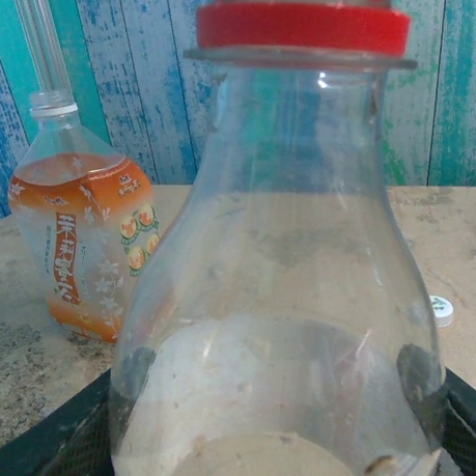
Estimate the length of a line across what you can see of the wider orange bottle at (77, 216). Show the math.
Actual size ≈ 11.3 cm
Opposite edges: (23, 237), (152, 188)
Size in the image = √((152 − 23)² + (237 − 188)²) = 138 px
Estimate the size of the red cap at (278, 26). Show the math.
Actual size ≈ 3.4 cm
Opposite edges: (197, 23), (408, 32)
Size in the image = √((408 − 197)² + (32 − 23)²) = 211 px
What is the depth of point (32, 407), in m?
0.286
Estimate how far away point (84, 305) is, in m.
0.314
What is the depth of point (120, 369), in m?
0.071
